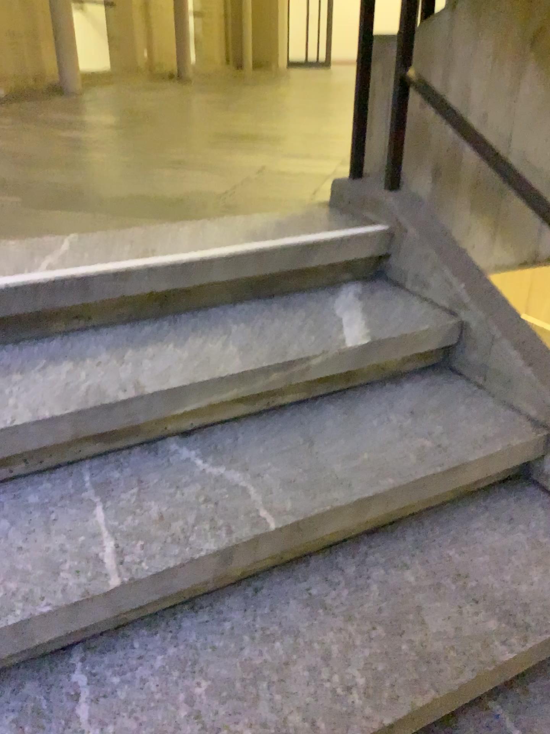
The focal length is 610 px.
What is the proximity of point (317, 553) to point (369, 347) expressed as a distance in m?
0.51

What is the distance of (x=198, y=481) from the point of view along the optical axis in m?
1.24

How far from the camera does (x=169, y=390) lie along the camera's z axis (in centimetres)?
129

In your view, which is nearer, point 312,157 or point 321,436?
point 321,436

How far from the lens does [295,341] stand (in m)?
1.47

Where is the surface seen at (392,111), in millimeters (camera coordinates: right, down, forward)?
(389, -810, 2012)

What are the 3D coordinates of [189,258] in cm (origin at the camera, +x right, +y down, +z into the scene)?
(-21, -26, 156)

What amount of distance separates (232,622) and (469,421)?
0.71 meters

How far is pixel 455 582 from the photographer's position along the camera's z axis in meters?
1.21

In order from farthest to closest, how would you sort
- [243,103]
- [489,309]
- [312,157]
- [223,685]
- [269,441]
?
[243,103] → [312,157] → [489,309] → [269,441] → [223,685]

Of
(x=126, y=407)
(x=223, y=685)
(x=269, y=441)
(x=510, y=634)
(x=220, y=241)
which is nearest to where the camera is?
(x=223, y=685)

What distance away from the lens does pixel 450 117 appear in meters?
1.79

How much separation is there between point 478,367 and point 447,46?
93 centimetres

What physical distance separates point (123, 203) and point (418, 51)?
3.41 feet

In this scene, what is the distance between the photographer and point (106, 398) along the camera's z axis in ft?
4.04

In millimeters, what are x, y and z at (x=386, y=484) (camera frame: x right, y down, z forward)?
(230, 256, 1251)

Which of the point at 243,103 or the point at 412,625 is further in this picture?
the point at 243,103

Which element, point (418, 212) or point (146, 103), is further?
point (146, 103)

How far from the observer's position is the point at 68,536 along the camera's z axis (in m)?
1.10

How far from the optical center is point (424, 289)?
5.60 ft

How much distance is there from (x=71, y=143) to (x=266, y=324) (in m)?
2.19

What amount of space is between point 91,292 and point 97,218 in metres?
0.51

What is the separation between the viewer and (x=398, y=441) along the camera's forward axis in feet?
4.48
